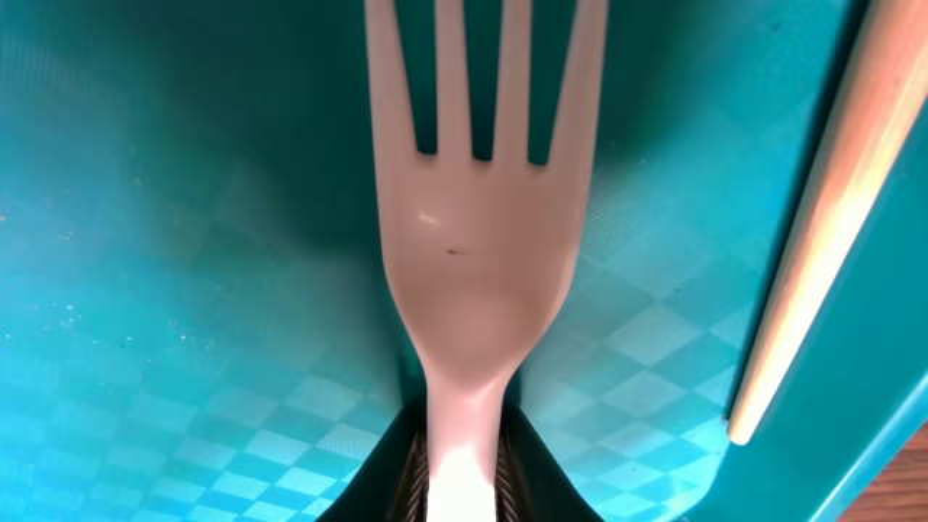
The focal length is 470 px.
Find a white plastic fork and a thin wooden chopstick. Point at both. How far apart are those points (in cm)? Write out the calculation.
White plastic fork: pixel (471, 261), depth ≈ 6.5 cm
Thin wooden chopstick: pixel (827, 218), depth ≈ 6.1 cm
Offset in the image plane ≈ 4.7 cm
Depth offset = 6.5 − 6.1 = 0.4 cm
Distance = √(offset in the image plane² + depth offset²) = √(4.7² + 0.4²) = 4.7 cm
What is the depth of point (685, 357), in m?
0.085
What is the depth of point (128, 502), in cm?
12.8
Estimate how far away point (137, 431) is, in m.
0.104
